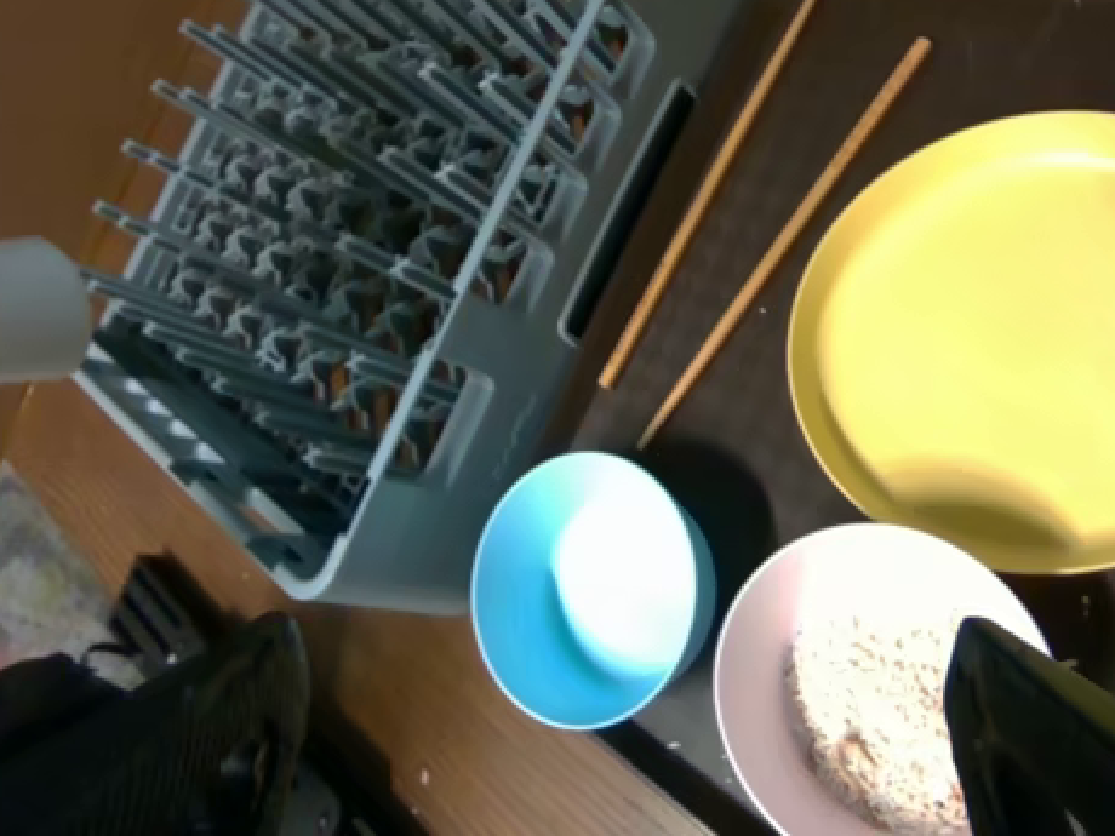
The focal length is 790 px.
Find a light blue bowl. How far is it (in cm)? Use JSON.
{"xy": [592, 570], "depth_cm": 39.7}
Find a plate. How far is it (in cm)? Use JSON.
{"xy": [1062, 318], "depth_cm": 31.4}
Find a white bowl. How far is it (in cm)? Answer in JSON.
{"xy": [868, 568], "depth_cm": 29.8}
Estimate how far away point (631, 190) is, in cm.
41.6
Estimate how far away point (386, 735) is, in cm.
44.9
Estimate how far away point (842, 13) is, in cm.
40.4
